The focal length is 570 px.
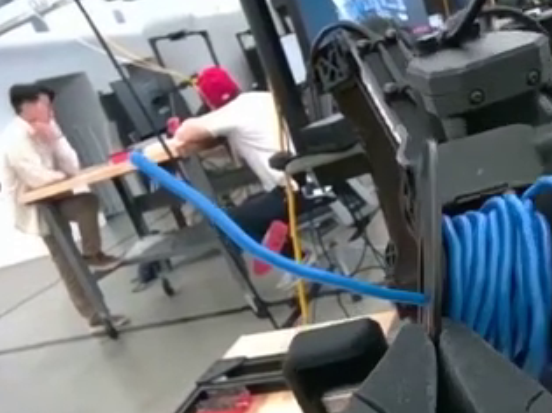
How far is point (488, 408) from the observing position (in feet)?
0.214

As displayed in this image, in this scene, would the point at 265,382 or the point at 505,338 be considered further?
the point at 265,382

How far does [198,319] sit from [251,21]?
108.52 inches

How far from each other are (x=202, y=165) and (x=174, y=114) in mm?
950

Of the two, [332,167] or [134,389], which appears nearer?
[332,167]

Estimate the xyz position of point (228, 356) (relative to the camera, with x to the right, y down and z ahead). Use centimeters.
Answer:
(-7.7, 25.5, 97.8)

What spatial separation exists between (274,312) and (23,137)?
1.673 metres

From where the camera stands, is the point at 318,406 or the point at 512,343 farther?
the point at 318,406

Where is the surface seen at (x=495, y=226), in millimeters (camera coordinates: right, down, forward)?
(53, 5, 131)

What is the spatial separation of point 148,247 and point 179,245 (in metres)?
0.270

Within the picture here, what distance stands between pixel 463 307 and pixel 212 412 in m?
0.755

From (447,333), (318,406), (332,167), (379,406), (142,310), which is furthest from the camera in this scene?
(142,310)

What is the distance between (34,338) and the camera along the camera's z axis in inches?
168.98

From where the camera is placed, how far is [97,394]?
308.2 centimetres

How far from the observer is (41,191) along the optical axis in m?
3.353

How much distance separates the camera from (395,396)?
6.8 cm

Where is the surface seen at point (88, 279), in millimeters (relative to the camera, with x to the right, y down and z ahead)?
(-1126, 457, 3745)

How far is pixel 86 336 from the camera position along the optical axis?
13.281 feet

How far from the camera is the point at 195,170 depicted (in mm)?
3069

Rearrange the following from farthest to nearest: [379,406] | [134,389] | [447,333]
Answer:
[134,389], [447,333], [379,406]

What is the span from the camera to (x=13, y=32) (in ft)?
18.703

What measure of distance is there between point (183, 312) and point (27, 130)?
1384 millimetres

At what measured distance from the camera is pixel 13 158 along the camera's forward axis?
346.1cm
